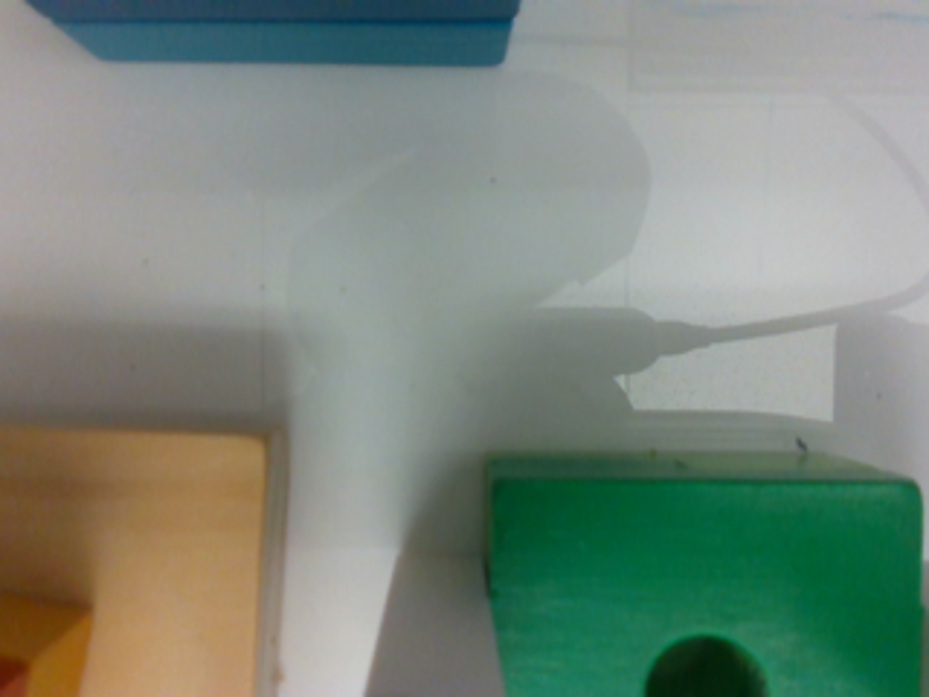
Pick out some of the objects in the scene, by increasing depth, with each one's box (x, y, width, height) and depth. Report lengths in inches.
yellow block: [0, 592, 90, 105]; 4.7 in
green wooden block: [488, 453, 435, 244]; 4.8 in
blue block: [58, 20, 453, 47]; 5.6 in

